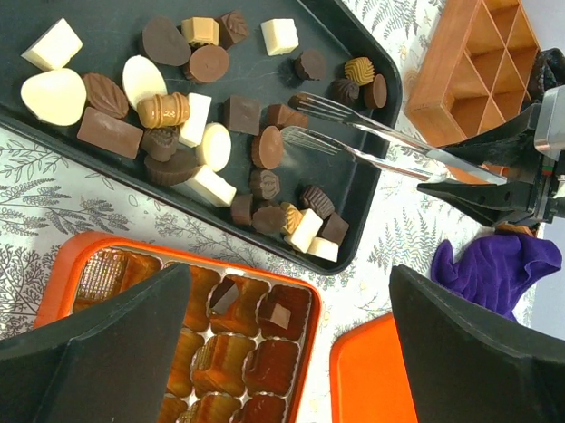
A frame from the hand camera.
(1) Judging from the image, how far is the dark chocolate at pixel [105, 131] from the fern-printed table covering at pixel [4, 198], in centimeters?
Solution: It's about 6.9 centimeters.
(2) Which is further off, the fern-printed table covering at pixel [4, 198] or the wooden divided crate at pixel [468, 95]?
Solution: The wooden divided crate is more distant.
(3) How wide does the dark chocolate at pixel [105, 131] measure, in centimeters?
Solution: I'd say 2.0 centimeters.
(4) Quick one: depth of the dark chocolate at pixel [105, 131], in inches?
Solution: It's roughly 9.5 inches from the lens.
